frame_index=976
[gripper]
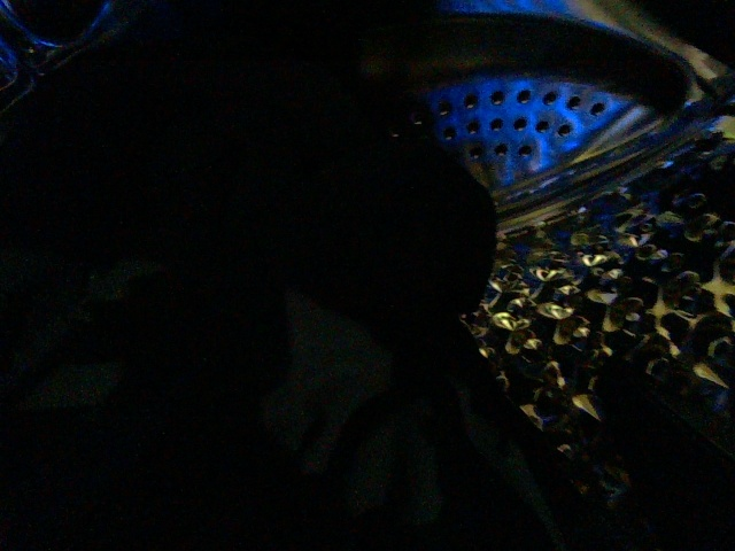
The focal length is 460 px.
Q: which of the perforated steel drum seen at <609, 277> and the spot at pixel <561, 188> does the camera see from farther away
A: spot at pixel <561, 188>
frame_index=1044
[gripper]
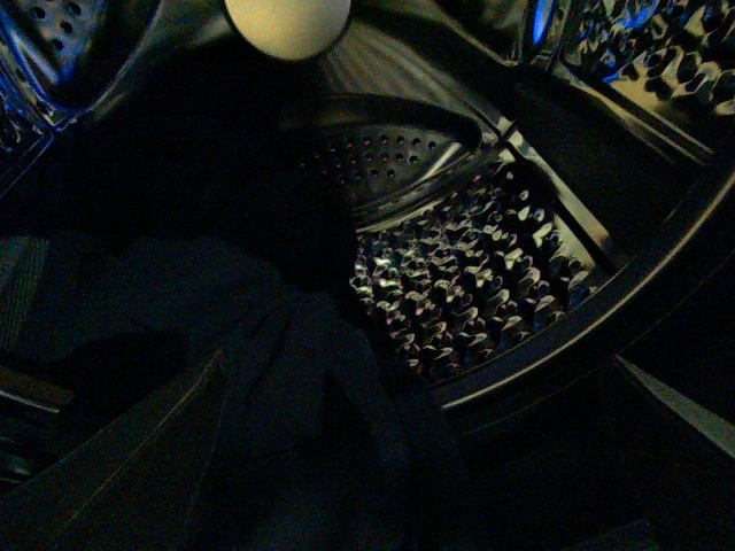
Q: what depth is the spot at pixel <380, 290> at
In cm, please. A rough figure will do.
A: 48
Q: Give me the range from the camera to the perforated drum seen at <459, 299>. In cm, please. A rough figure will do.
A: 42
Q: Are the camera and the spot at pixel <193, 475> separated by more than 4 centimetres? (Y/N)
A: Y.
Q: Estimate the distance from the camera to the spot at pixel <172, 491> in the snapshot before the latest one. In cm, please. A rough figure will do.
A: 8
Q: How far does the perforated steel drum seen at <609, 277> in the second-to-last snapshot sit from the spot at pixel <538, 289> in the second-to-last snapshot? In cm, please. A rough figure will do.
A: 5
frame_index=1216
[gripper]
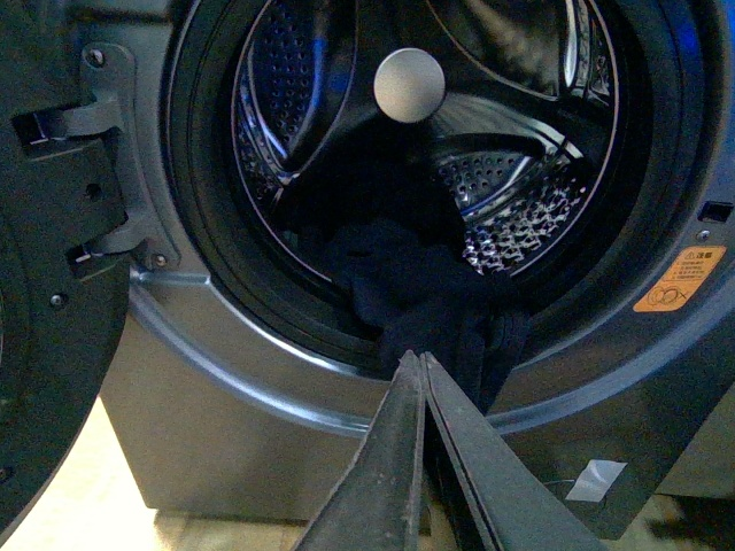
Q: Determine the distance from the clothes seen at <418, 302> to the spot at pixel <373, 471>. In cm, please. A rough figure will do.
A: 38
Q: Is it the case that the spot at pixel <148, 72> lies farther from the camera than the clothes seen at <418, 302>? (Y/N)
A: N.
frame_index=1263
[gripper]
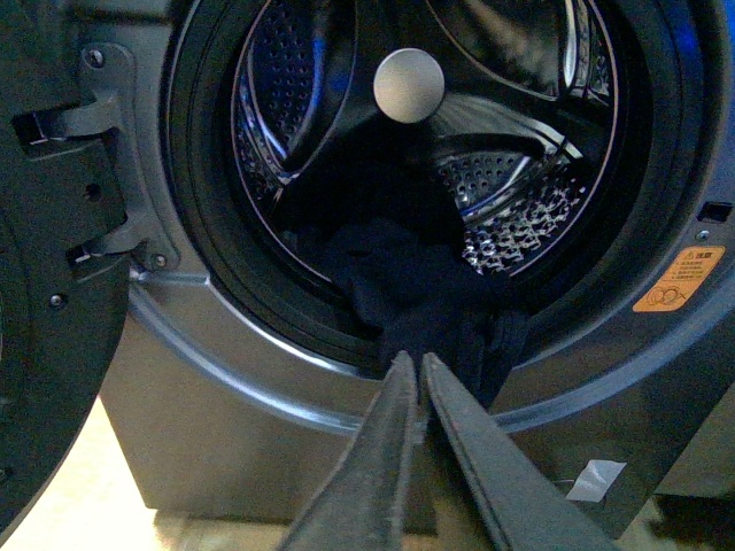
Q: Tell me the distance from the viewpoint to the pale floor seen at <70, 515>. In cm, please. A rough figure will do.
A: 62
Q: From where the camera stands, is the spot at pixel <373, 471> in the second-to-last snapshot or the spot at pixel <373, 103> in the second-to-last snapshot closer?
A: spot at pixel <373, 471> in the second-to-last snapshot
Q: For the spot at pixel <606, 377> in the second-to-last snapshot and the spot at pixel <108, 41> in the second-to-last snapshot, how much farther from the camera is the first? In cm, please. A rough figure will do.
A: 14
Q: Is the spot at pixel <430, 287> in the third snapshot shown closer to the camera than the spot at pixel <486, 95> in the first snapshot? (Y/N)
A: N.
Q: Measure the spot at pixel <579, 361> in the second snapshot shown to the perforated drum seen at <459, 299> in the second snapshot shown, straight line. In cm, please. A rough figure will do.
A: 22
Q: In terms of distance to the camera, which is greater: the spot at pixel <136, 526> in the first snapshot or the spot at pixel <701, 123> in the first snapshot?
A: spot at pixel <701, 123> in the first snapshot
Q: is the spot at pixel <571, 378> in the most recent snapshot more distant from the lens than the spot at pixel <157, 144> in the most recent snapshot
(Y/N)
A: Y.
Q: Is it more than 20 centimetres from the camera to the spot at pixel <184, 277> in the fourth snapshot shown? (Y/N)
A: Y.
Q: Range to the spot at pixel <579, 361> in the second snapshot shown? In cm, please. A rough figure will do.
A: 20
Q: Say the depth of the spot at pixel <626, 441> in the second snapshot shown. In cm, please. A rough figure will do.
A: 9
